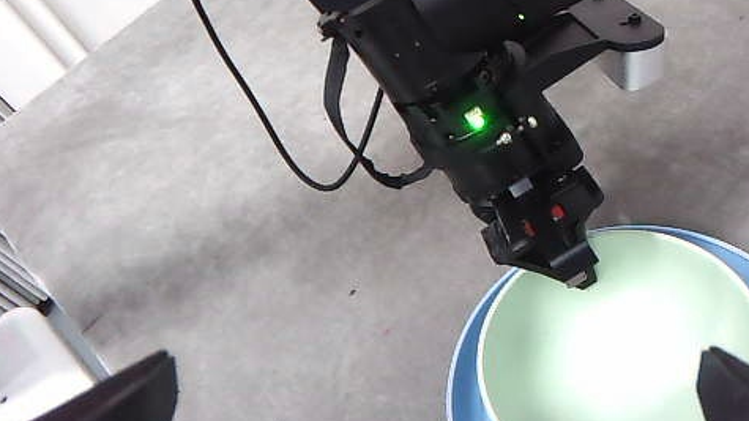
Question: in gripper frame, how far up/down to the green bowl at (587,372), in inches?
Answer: Go 6.0 in down.

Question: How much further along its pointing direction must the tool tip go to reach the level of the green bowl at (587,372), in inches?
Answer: 8.6 in or so.

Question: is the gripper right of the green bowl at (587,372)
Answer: no

